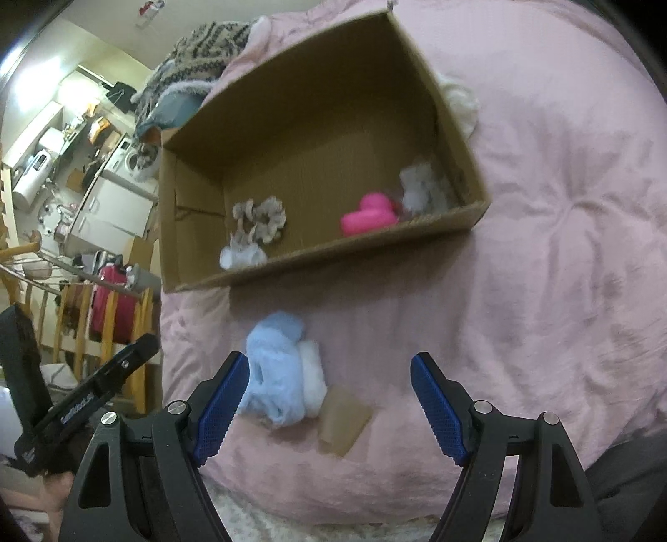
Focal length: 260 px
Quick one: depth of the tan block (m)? Estimated at 0.171 m.
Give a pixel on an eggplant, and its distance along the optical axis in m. This photo doesn't show any eggplant.
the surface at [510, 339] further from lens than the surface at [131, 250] No
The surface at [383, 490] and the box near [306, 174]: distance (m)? Around 0.293 m.
